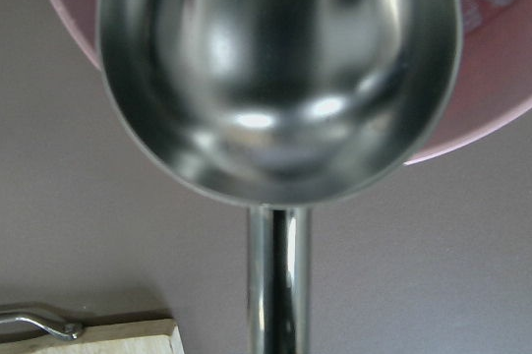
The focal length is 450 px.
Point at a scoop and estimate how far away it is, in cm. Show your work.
Position in the image: (279, 49)
Endpoints: (134, 135), (426, 135)
Span in pixels = 426 - 134 = 292 px
True span ≈ 7.9 cm
Distance = focal length × true span / span in pixels = 450 × 7.9 / 292 = 12.2 cm
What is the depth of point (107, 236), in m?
0.276
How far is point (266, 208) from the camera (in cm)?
11.9
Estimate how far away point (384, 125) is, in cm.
12.6
